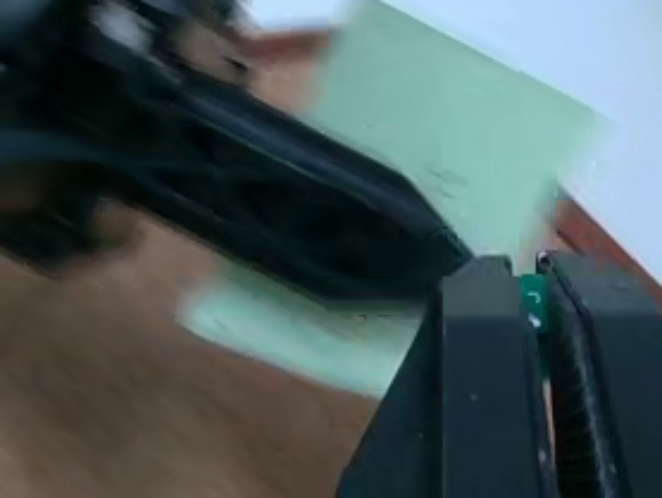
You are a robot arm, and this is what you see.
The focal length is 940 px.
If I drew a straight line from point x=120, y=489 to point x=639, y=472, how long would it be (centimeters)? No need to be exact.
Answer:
18 cm
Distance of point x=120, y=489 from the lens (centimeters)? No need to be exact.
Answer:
23 cm
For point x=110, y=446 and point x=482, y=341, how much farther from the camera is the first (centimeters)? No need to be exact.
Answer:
16 cm
